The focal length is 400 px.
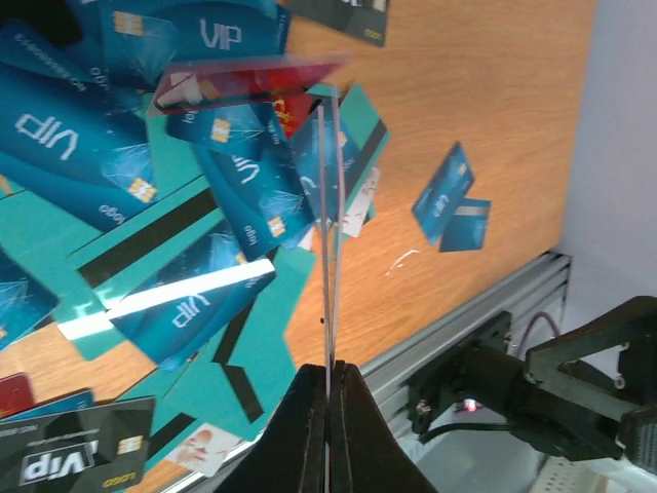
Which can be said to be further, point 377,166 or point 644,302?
point 377,166

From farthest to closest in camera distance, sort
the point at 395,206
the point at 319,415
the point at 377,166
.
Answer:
the point at 395,206, the point at 377,166, the point at 319,415

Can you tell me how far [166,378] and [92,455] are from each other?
0.165ft

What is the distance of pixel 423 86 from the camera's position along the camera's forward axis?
0.317 metres

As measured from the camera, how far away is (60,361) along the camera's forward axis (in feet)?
0.620

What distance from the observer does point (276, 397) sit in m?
0.287

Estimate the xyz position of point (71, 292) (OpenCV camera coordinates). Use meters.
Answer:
(-0.118, 0.023, 0.185)

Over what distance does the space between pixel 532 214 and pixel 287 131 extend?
1.313 ft

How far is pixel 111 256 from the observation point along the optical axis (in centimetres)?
19.2

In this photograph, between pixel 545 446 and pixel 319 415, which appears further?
pixel 545 446

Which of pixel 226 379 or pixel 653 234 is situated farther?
pixel 653 234

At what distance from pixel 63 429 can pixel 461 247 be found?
14.01 inches

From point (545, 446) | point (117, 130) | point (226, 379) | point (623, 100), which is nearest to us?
point (117, 130)

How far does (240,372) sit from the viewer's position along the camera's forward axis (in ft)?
0.852

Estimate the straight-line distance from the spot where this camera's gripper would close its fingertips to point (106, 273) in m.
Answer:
0.145

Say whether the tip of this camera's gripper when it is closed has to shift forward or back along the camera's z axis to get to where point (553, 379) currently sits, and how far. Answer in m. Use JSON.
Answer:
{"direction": "forward", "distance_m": 0.094}

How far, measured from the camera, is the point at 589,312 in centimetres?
64.7

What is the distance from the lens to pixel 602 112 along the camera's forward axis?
0.542m

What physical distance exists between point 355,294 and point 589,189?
46.6 cm

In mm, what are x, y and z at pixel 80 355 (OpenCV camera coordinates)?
(-120, 55, 195)

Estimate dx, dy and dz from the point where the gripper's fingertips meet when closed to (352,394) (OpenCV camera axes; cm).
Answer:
(0.4, -0.5, -2.0)

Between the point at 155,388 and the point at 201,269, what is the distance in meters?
0.072

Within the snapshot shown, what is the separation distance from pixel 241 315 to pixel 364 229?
117 millimetres

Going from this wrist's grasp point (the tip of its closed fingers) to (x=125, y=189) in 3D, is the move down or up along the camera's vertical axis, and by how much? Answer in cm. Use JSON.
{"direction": "up", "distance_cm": 5.9}

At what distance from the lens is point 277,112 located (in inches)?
9.01

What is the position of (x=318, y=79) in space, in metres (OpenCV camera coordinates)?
(-0.004, -0.101, 0.247)

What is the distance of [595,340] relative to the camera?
0.618ft
